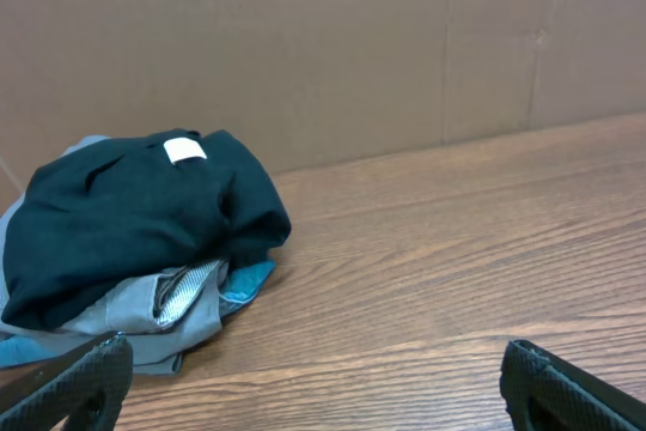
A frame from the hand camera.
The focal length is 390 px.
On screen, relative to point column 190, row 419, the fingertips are higher.
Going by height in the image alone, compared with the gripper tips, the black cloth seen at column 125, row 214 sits higher.
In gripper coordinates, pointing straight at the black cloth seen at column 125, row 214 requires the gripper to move down.
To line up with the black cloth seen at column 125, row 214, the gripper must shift left.
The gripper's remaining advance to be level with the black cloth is 0.20m.
